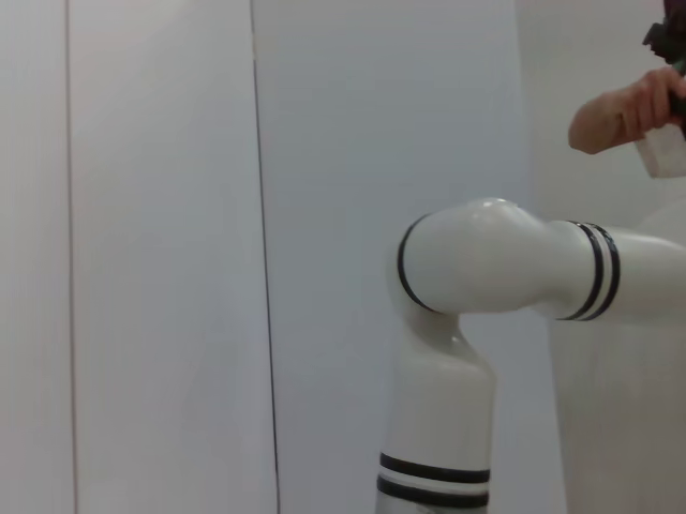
Judging by depth only, is the surface at 69,72 nearer to the viewer than the surface at 627,222?
yep

How far apart are the surface at 591,393 and the surface at 254,460 in real space, point to point? No need to be exact. Spell it out.
ninety-seven centimetres

Quick sanity check: the surface at 19,479 more than 20 centimetres out from the camera?
yep

Say the depth of the surface at 641,177. No need to be exact. Spell it out.
one hundred sixty-six centimetres

Next, the distance between the surface at 19,479 and the surface at 627,222. No need to be exact. Spell it out.
one hundred fifty-two centimetres

Is the surface at 254,460 located more distant from the camera compared to the surface at 153,463?
yep

